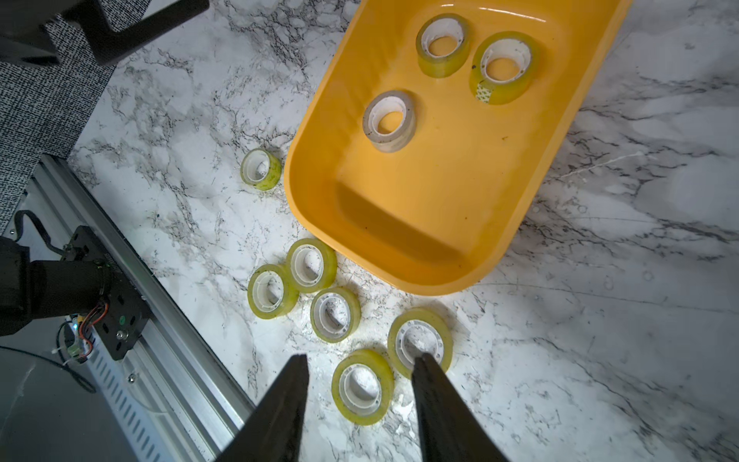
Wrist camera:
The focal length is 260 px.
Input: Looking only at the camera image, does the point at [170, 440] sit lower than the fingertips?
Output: yes
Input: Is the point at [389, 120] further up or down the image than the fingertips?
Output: up
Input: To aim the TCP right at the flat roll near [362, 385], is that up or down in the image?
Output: down
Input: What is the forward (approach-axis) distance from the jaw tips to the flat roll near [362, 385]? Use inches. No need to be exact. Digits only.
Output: 3
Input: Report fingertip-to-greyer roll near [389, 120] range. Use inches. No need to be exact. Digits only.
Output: 8
